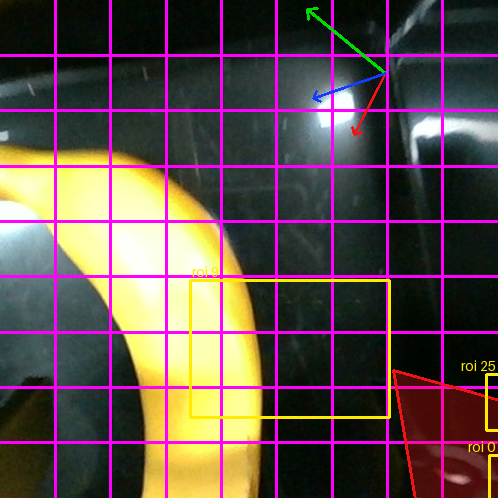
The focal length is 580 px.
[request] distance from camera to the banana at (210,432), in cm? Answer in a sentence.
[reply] I'd say 14.7 cm.
